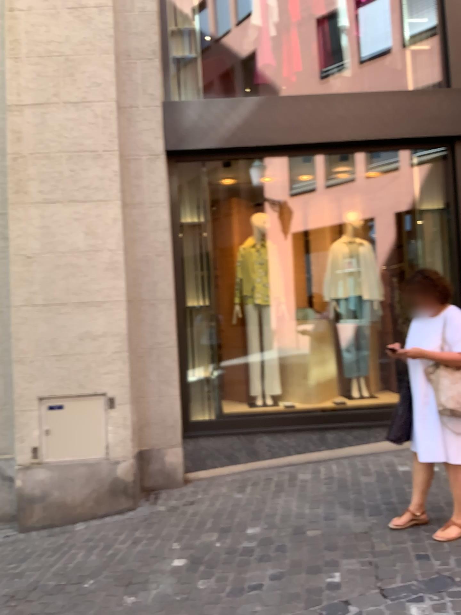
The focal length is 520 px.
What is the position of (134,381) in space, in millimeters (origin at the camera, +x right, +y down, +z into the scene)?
(-854, 671, 4574)

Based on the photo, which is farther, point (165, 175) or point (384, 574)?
point (165, 175)

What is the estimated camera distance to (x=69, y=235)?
14.4ft

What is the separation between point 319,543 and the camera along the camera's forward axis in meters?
3.21

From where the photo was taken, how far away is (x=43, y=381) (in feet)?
14.2

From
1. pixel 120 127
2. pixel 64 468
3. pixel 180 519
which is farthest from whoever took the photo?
pixel 120 127

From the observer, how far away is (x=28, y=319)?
14.3 ft

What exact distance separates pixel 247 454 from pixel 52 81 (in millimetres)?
3716

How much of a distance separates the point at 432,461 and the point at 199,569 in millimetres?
1509

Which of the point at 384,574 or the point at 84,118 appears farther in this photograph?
the point at 84,118

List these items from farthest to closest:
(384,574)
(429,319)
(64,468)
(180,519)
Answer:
(64,468) → (180,519) → (429,319) → (384,574)

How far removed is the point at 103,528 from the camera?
3.92 metres

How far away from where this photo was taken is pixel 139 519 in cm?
398

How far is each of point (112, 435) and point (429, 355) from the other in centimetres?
263

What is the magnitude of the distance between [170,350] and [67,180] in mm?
1716

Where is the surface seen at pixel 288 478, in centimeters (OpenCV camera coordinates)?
(48, 145, 437)

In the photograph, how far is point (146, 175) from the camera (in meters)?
4.61

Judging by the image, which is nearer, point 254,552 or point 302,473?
point 254,552

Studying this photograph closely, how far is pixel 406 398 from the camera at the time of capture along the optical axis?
3307mm

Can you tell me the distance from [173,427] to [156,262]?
149 centimetres

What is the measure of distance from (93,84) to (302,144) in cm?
193

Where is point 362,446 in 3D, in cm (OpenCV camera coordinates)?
(122, 131, 483)

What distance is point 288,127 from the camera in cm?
485
